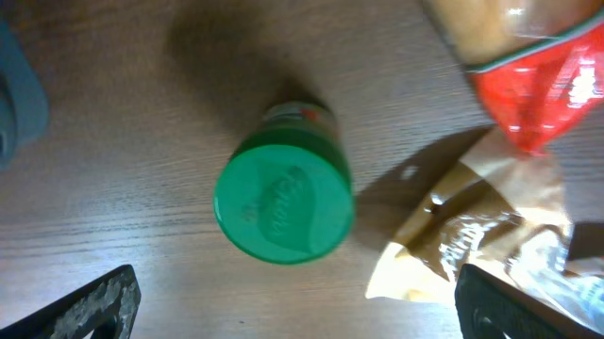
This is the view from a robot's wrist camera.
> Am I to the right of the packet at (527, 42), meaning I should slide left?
no
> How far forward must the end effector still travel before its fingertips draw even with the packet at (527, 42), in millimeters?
85 millimeters
